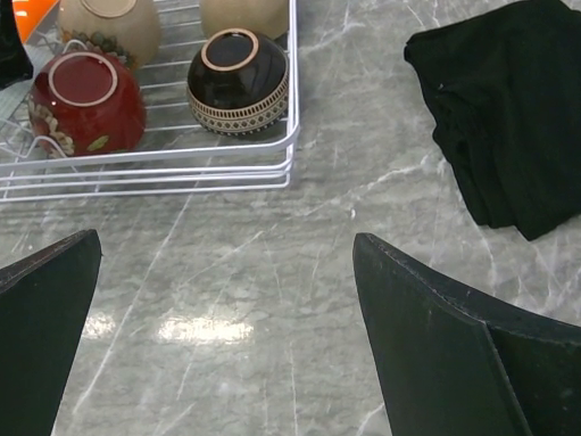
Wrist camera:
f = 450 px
**How far away along the pointing direction is the tan bowl at pixel x=108, y=11 from the gripper fingertips?**
34.2 centimeters

**Would you say the black cloth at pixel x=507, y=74 is left or right of the gripper?**
right

**Would the gripper have to move left or right to meet the tan bowl at pixel x=108, y=11?**
left

**How much does the wrist need to advance for the fingertips to be even with the black cloth?**
24.9 centimeters

